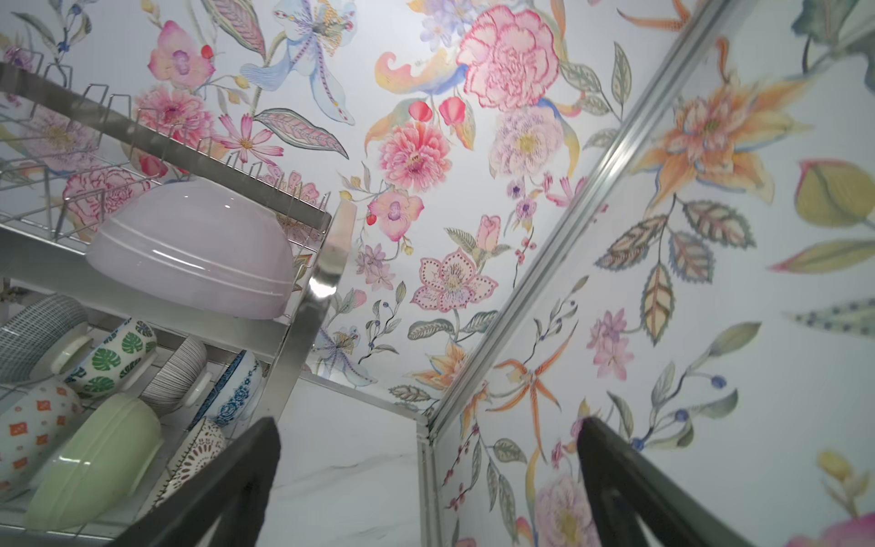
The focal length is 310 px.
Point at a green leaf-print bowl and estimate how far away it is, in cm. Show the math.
Pixel: (120, 359)
Opposite edges: (99, 345), (134, 382)
Size in pixels = sqrt((134 - 99)^2 + (382 - 345)^2) = 51 px
True size: about 6.4 cm
Distance = focal length * true size / size in pixels = 310 * 6.4 / 51 = 38.9 cm
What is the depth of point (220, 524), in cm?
7.8
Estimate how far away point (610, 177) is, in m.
0.543
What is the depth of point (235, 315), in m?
0.191
